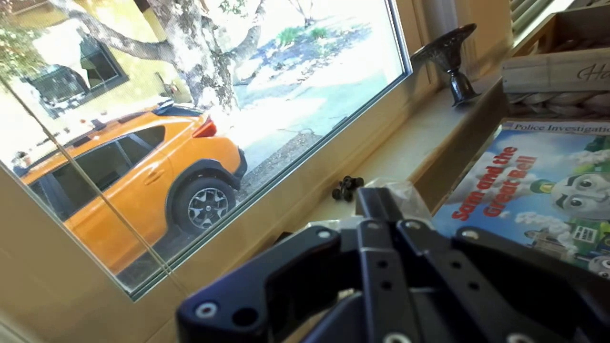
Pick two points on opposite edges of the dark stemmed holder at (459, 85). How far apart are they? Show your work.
True span ≈ 9.7 cm
Edges: (440, 36), (466, 102)
Span in pixels = √((466 − 440)² + (102 − 36)²) = 71 px
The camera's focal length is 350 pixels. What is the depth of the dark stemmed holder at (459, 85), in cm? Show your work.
Depth = focal length × true span / span in pixels = 350 × 9.7 / 71 = 47.8 cm
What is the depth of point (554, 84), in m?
0.423
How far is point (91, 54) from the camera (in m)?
0.302
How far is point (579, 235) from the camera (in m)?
0.287
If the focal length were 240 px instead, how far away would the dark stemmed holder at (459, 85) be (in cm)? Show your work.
Depth = focal length × true span / span in pixels = 240 × 9.7 / 71 = 32.8 cm
